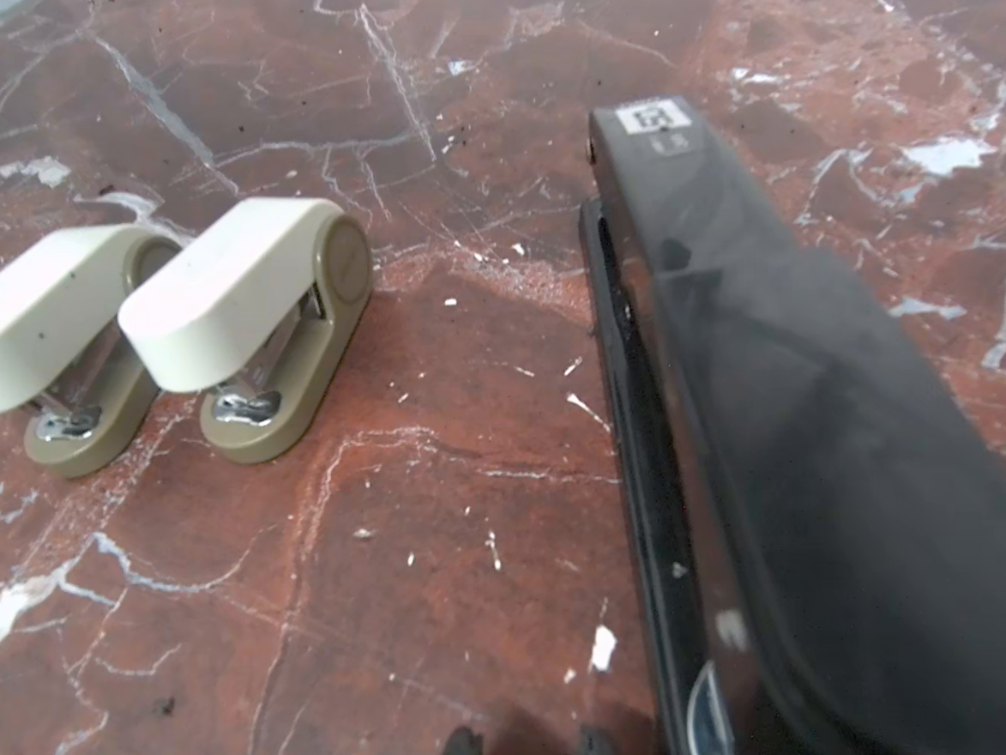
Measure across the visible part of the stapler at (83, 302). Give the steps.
Physical span ≈ 5.6 cm
Edge pixels: (8, 410), (136, 227)
Apparent span = √((136 − 8)² + (410 − 227)²) = 223 px
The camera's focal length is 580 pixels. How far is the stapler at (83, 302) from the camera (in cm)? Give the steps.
Distance = focal length × physical span / apparent span = 580 × 5.6 / 223 = 14.6 cm
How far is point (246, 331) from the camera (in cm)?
12.7
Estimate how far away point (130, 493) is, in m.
0.15
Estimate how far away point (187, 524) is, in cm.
14.1
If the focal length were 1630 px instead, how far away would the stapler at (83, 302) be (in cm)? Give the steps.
Distance = focal length × physical span / apparent span = 1630 × 5.6 / 223 = 40.9 cm
